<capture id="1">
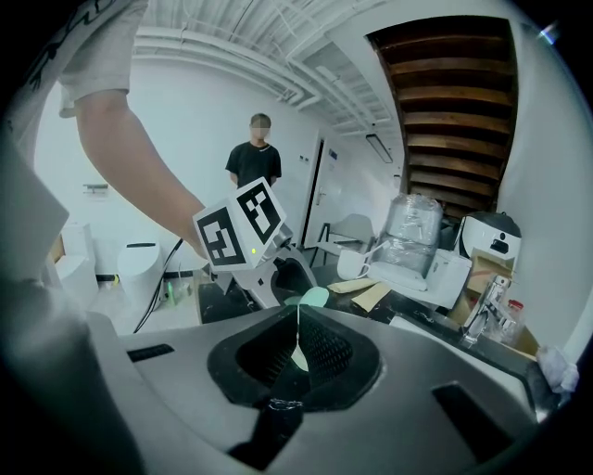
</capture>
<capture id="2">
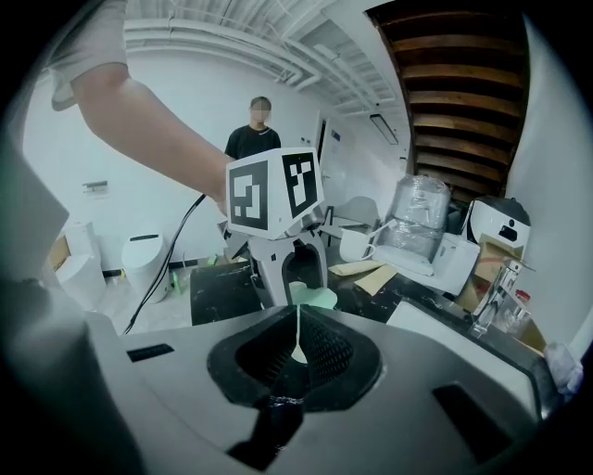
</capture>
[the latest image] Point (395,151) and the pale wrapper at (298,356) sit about 506.3 centimetres from each other.
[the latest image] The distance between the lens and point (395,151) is 324.8 centimetres.
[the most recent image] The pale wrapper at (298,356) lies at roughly 14.5 centimetres from the camera.
